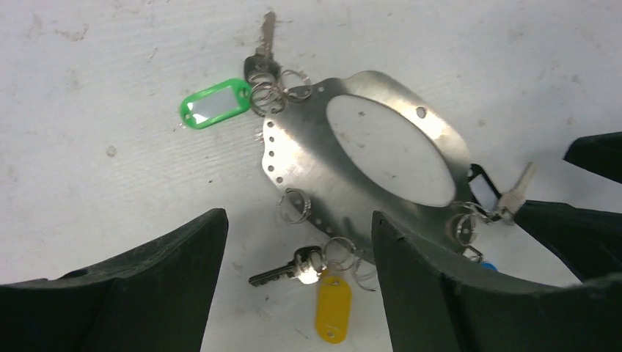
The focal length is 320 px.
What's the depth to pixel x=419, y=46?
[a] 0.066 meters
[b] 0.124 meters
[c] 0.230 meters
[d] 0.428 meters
[c]
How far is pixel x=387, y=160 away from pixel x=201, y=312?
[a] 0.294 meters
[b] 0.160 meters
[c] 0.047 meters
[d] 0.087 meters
[b]
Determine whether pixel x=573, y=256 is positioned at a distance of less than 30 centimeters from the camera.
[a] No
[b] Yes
[b]
